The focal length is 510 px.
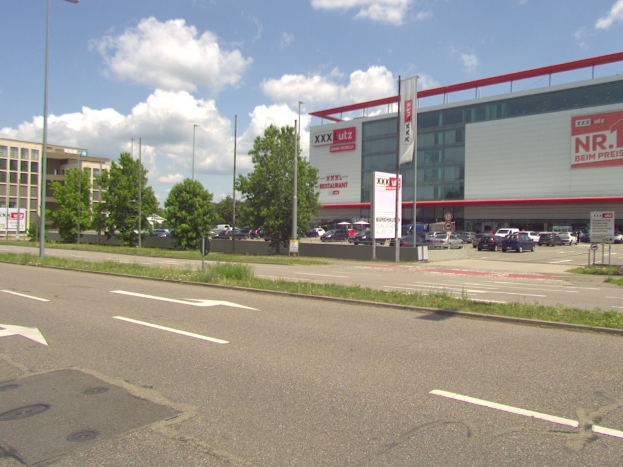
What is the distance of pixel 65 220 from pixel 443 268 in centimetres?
5588

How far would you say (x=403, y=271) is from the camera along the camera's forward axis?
25.8 meters

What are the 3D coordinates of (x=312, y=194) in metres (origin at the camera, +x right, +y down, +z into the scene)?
(0.03, -2.94, 39.45)

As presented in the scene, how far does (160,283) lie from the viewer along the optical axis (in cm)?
1427

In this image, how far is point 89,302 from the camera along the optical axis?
1067 centimetres

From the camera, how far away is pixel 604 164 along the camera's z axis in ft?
247

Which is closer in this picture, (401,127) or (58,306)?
(58,306)

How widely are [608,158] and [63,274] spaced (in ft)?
259

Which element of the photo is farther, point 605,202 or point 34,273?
point 605,202

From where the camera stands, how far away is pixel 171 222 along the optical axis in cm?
4744

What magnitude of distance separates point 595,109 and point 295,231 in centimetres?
6281

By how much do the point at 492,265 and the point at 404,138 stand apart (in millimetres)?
9158

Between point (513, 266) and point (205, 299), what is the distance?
77.2 feet

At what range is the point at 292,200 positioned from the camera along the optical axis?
122 ft

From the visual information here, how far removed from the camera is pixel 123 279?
52.1 feet

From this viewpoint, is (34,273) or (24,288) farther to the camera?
(34,273)

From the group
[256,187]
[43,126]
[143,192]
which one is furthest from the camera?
[143,192]

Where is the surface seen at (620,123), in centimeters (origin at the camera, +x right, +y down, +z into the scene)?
(4628, -1600, 7367)

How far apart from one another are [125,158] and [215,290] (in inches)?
1988

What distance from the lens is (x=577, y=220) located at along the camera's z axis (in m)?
78.3

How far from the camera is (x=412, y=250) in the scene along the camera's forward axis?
37.8m

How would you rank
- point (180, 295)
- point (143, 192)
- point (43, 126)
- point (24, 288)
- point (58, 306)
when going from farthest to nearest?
point (143, 192), point (43, 126), point (24, 288), point (180, 295), point (58, 306)

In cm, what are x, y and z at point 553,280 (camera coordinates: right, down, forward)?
(1009, 192, 2082)
